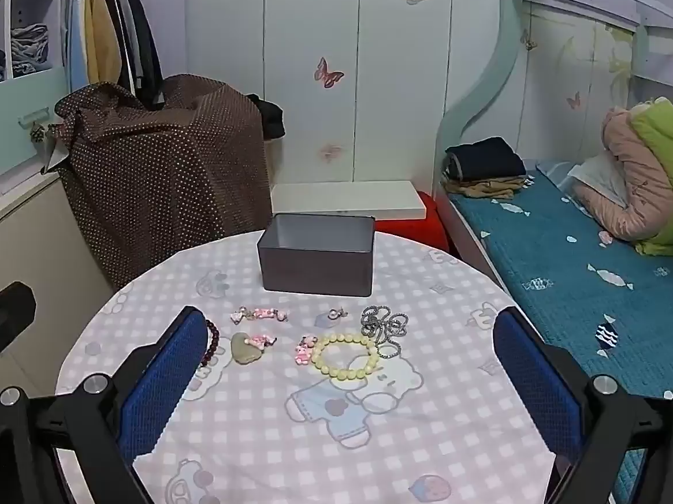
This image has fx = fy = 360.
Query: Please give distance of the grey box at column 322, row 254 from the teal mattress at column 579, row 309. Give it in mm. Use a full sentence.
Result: Taking depth into account, the grey box at column 322, row 254 and the teal mattress at column 579, row 309 are 747 mm apart.
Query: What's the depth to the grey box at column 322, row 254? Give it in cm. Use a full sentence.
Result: The estimated depth of the grey box at column 322, row 254 from the camera is 42.3 cm.
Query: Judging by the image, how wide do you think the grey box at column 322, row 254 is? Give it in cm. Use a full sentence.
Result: Side to side, the width of the grey box at column 322, row 254 is about 13.9 cm.
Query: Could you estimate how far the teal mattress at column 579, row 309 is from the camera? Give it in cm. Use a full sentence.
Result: The teal mattress at column 579, row 309 is at a depth of 76.5 cm.
